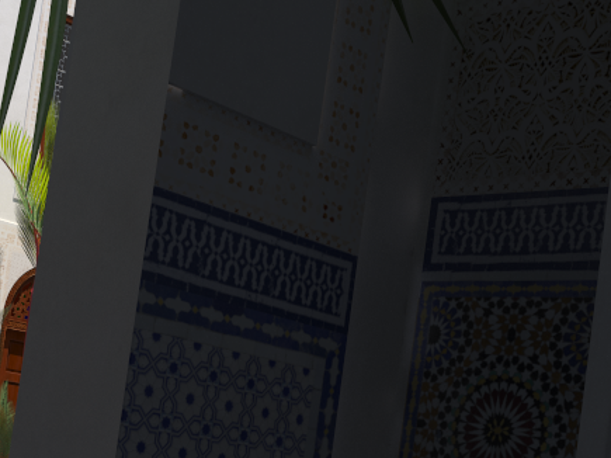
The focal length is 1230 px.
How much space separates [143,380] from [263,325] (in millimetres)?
188

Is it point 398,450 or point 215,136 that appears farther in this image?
point 398,450

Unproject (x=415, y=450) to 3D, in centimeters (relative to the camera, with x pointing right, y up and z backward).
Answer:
(14, -28, -155)

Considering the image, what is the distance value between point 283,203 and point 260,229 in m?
0.05

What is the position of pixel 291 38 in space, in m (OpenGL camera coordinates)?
(-0.02, 0.21, -1.42)

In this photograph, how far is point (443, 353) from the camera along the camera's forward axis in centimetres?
156

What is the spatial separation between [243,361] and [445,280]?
0.35 metres

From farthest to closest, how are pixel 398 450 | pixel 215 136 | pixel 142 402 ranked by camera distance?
pixel 398 450 → pixel 215 136 → pixel 142 402

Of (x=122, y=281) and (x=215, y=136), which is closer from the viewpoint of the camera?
(x=122, y=281)

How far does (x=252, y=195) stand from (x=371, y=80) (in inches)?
10.2

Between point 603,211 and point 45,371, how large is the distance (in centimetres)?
70

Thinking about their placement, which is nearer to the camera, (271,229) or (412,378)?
(271,229)

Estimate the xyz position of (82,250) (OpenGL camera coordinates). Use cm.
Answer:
(-20, -2, -110)

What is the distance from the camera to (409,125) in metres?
1.62

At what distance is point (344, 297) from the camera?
1.49 metres

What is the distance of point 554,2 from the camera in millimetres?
1586

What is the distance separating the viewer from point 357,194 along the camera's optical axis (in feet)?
4.97

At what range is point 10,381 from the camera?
6.67 meters

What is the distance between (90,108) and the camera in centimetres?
114

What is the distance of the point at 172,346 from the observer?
1.27 meters

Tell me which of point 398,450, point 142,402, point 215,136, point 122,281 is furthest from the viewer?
point 398,450

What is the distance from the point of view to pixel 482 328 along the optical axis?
1.53 metres

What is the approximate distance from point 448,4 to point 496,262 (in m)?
0.36
